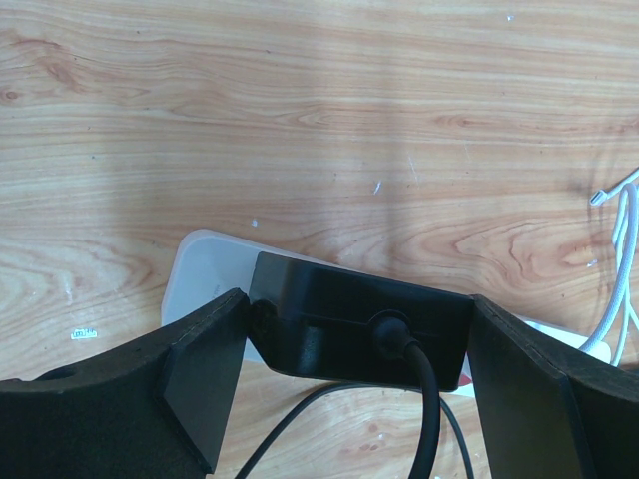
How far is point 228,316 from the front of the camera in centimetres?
12.6

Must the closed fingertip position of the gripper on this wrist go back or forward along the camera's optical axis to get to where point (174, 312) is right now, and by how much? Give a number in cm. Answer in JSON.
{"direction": "forward", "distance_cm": 3.7}

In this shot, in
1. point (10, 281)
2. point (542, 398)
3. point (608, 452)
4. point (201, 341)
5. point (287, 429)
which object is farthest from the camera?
point (287, 429)

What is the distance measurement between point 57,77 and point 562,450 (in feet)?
0.661

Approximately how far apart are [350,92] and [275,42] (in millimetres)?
41

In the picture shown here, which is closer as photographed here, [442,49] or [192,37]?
[192,37]

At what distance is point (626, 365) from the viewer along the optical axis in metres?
0.288

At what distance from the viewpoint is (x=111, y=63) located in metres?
0.178

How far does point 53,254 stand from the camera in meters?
0.179

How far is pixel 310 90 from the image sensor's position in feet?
0.666

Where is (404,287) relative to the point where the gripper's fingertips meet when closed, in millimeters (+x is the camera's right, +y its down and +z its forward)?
(12, -6, -23)

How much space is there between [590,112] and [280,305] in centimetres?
24.8

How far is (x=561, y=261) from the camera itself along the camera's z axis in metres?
0.260

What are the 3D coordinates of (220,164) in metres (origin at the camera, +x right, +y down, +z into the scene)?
(-0.043, -0.033, 0.194)

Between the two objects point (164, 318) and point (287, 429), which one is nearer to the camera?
point (164, 318)

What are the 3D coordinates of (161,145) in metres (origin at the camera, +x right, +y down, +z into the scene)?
(-0.066, -0.039, 0.187)

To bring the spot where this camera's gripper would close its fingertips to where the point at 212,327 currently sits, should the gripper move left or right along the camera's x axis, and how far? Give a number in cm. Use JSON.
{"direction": "left", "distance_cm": 4.1}

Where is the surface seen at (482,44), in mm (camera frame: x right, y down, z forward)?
(89, -107, 228)

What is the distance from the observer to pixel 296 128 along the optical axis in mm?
203

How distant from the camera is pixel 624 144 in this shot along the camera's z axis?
26.8cm

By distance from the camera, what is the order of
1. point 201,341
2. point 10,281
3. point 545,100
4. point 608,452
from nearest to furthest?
1. point 608,452
2. point 201,341
3. point 10,281
4. point 545,100

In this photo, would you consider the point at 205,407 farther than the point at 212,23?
No

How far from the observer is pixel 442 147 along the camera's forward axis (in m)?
0.227

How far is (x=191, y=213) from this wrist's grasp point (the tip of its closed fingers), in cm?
8.7

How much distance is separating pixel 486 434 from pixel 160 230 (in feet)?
0.485

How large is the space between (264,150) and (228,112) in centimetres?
2.2

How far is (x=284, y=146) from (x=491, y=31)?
13.5cm
